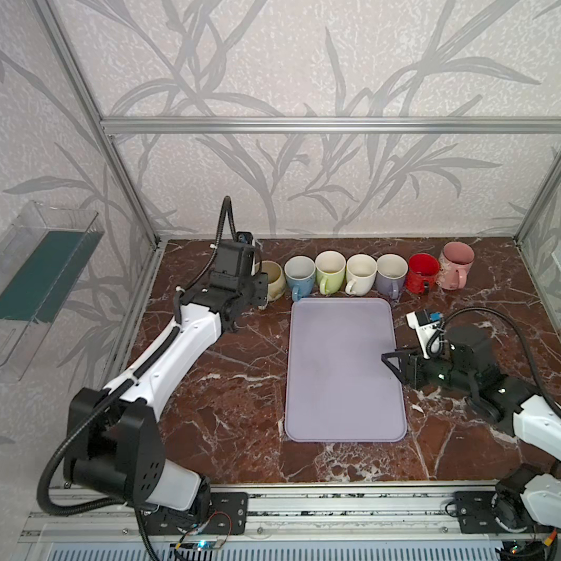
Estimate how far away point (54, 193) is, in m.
0.835
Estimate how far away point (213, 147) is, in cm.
103.3
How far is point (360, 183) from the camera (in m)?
1.135
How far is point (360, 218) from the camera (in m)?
1.236
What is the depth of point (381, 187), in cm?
115.1
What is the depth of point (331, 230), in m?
1.270
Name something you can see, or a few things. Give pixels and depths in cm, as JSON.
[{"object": "blue mug", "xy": [300, 270], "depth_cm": 105.5}, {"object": "white mug", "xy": [361, 269], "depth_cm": 107.6}, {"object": "lavender mug", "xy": [392, 268], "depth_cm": 107.9}, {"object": "aluminium cage frame", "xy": [111, 126], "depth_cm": 95.9}]
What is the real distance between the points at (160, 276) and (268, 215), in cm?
37.0
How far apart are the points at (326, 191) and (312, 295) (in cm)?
31.4
